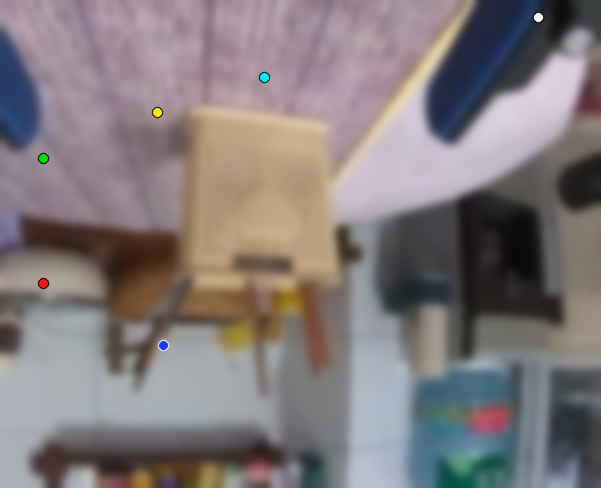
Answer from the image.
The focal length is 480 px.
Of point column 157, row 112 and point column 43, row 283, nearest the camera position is point column 157, row 112.
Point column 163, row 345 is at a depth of 137.5 centimetres.
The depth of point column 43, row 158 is 48.3 centimetres.
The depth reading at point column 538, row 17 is 7.2 centimetres.
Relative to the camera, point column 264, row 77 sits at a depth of 37.0 centimetres.
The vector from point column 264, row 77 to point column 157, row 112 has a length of 11.2 centimetres.
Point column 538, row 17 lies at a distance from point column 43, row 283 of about 95.9 centimetres.
